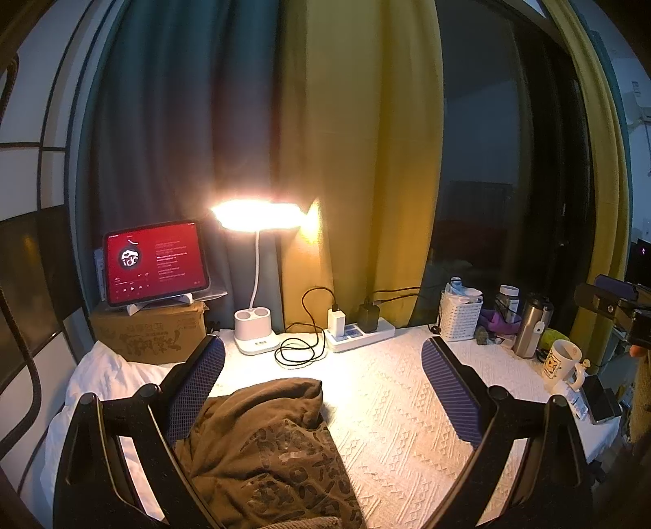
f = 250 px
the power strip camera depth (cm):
62.2
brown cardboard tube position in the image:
no brown cardboard tube visible
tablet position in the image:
(155, 263)
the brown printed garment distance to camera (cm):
27.3
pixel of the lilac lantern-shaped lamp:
not in view
